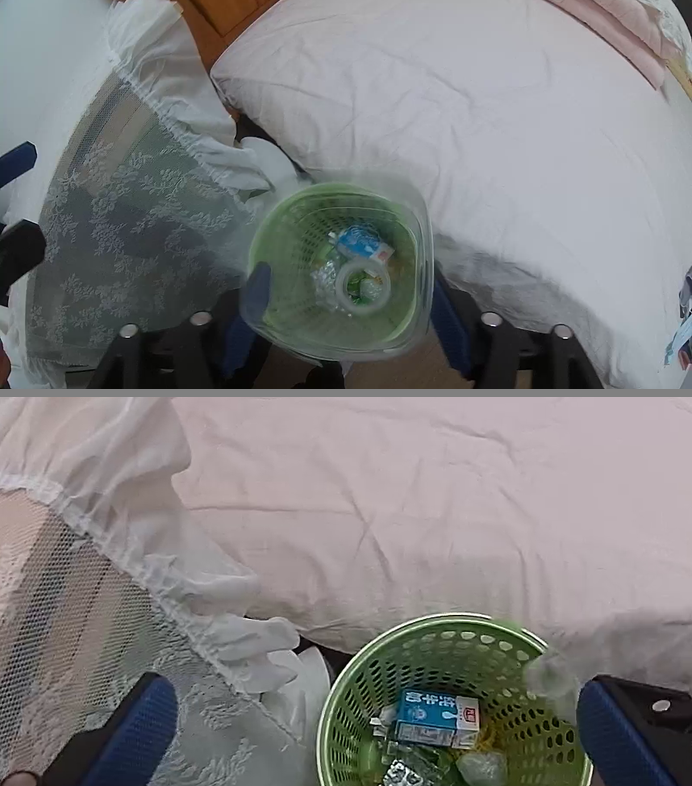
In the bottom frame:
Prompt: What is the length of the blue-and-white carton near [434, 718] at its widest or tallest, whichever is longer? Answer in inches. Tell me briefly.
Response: Measured end to end, the blue-and-white carton near [434, 718] is approximately 4.3in.

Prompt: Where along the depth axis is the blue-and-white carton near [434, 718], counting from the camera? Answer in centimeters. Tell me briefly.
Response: The estimated depth of the blue-and-white carton near [434, 718] from the camera is 60.3cm.

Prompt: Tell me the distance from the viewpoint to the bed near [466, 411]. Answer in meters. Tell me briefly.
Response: The bed near [466, 411] is at a depth of 0.653m.

